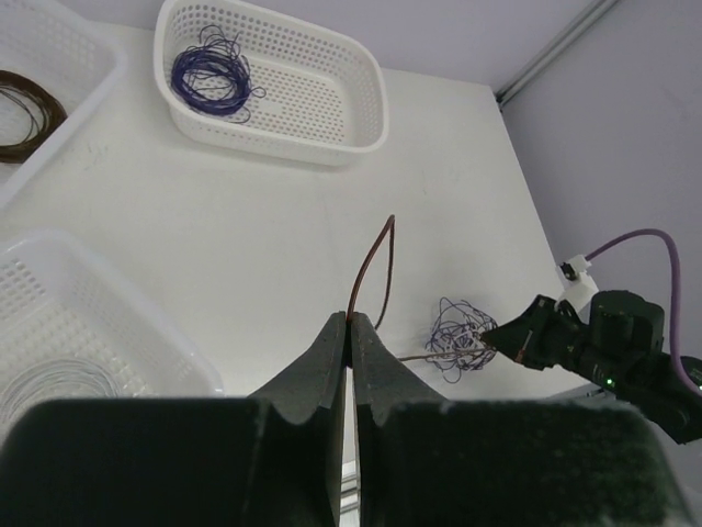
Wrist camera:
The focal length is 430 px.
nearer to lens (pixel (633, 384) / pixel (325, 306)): pixel (633, 384)
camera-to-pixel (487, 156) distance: 930mm
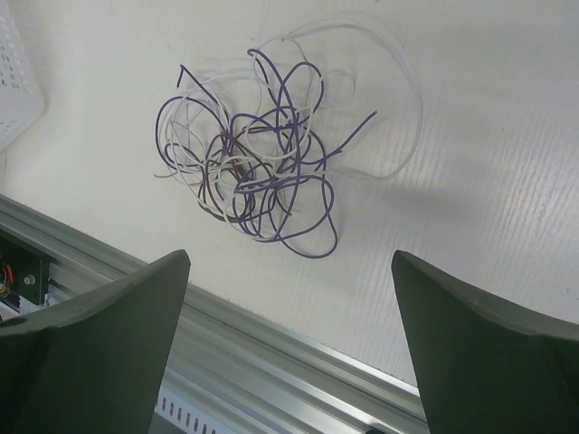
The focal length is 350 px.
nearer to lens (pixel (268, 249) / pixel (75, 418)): pixel (75, 418)
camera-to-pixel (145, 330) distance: 109mm
